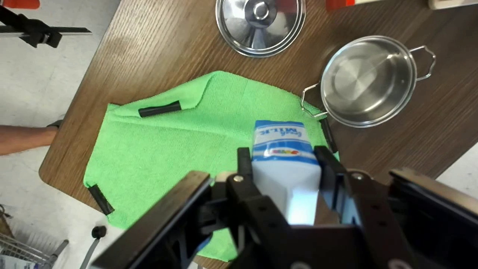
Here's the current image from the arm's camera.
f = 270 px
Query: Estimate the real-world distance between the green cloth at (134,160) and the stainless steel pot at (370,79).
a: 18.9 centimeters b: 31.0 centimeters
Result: b
